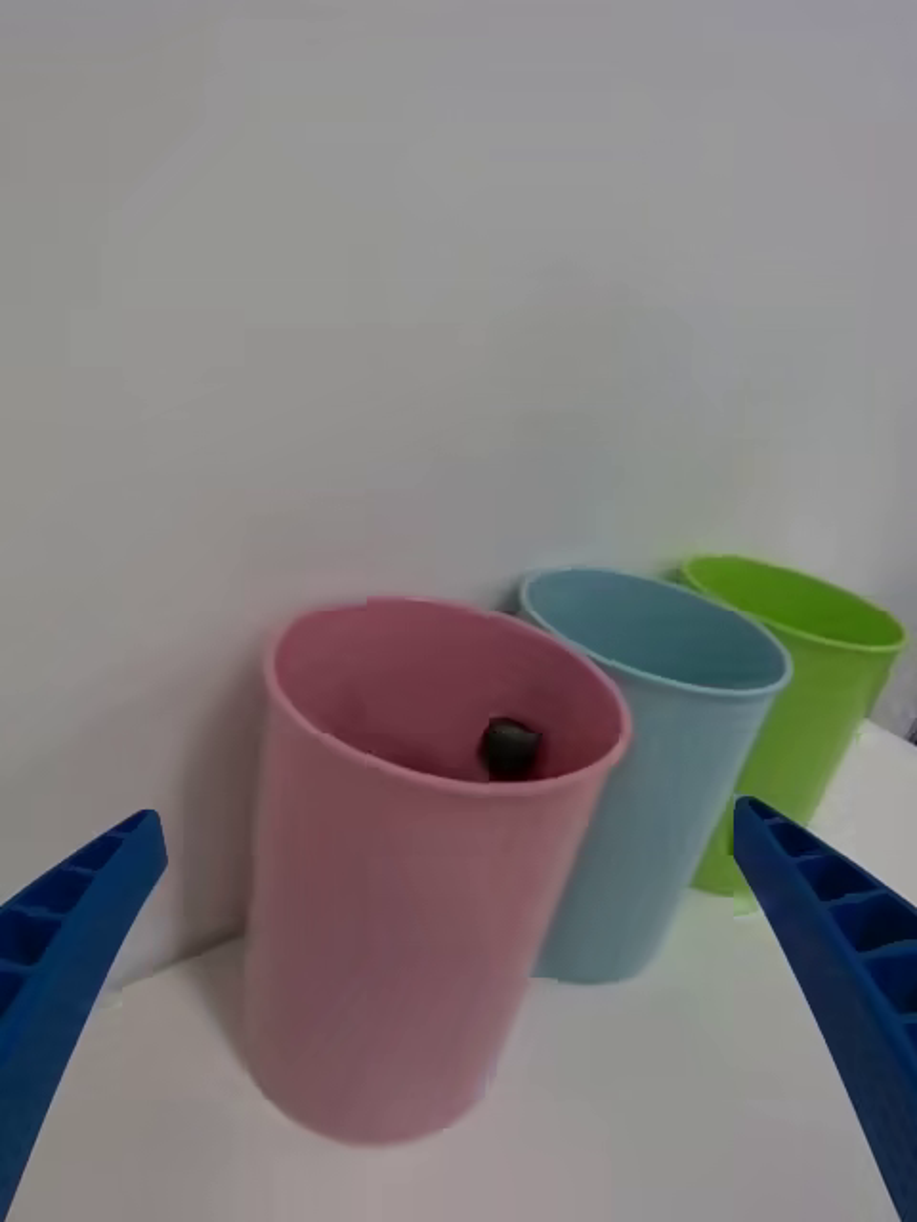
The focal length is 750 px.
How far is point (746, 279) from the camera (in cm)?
50.0
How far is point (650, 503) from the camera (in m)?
0.537
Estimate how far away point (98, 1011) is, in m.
0.394
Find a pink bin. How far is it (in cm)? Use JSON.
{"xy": [409, 917], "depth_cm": 30.0}
